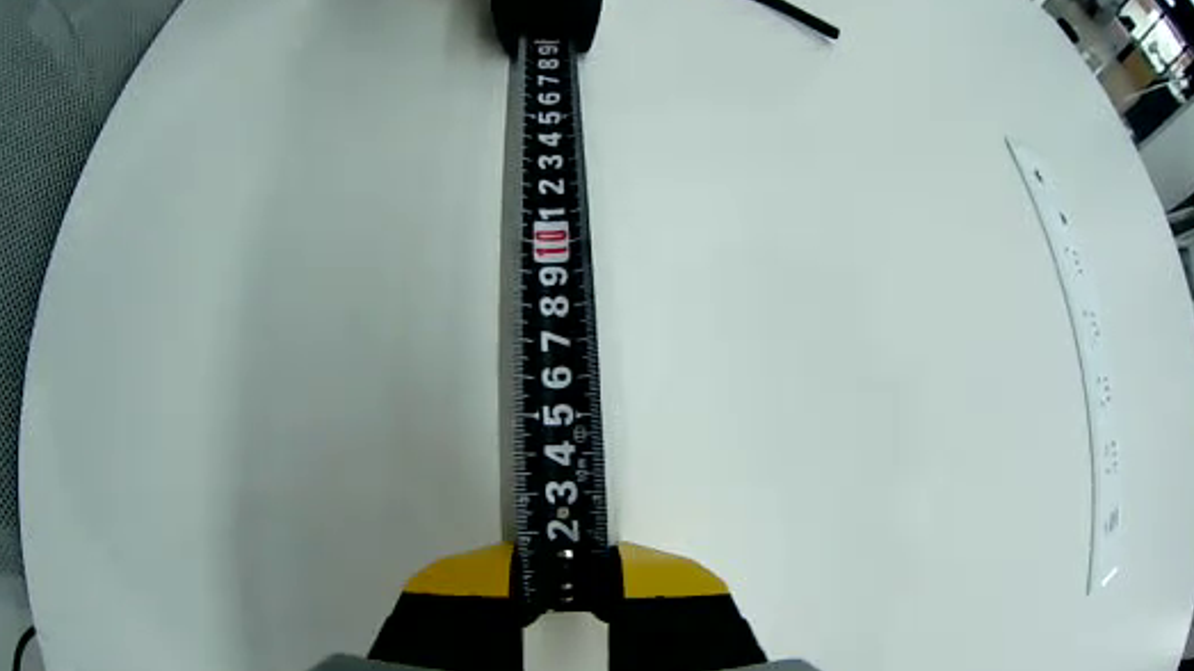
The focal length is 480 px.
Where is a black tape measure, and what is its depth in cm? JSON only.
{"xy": [560, 510], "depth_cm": 11.4}
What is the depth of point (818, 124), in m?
0.180
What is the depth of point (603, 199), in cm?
15.8
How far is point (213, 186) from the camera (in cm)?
15.2
